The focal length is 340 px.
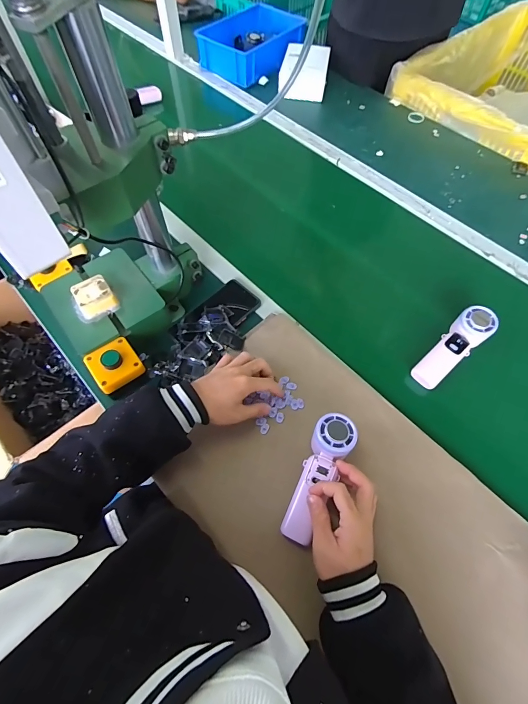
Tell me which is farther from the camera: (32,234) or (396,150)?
(396,150)

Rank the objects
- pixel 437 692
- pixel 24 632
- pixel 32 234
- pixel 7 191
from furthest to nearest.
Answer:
pixel 437 692 > pixel 32 234 > pixel 7 191 > pixel 24 632

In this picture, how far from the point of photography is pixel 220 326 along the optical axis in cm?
57.6

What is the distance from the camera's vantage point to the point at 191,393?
0.449m

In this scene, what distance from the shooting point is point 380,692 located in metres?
0.322

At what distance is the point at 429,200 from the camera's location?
2.493 ft

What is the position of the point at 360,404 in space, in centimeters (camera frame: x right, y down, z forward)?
(14.6, 7.9, 51.7)

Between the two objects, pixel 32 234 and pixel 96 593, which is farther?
pixel 32 234

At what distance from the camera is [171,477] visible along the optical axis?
473mm

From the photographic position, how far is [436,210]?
0.748 meters

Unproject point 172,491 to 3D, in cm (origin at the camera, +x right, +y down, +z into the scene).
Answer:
(-12.5, 19.2, 46.9)

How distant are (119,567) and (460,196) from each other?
90.6 centimetres

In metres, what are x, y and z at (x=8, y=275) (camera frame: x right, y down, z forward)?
(-0.467, -0.140, 0.625)

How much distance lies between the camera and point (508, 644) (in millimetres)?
403

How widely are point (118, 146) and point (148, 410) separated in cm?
31.1

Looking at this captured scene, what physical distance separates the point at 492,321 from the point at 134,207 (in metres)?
0.565

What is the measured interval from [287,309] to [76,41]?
80.6 cm

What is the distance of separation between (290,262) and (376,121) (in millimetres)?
418

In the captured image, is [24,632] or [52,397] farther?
[52,397]

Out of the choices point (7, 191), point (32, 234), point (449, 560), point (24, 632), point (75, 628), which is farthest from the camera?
point (449, 560)

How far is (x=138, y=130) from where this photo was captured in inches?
15.73

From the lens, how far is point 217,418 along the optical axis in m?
0.457

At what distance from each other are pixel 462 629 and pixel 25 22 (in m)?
0.748
